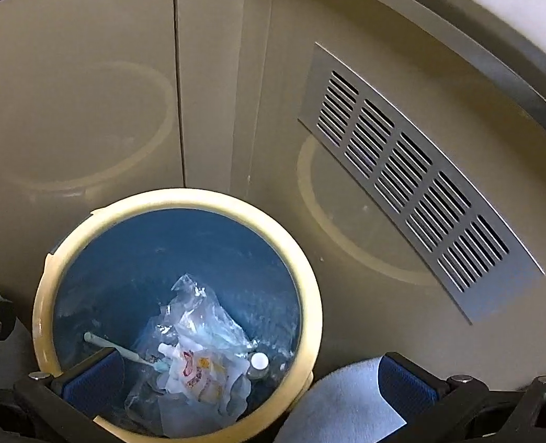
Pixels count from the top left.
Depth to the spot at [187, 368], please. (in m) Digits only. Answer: 0.482
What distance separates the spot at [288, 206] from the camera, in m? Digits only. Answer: 0.429
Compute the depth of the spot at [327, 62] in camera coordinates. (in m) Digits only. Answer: 0.285
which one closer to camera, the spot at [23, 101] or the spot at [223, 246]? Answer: spot at [23, 101]
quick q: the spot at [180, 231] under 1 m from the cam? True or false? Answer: True
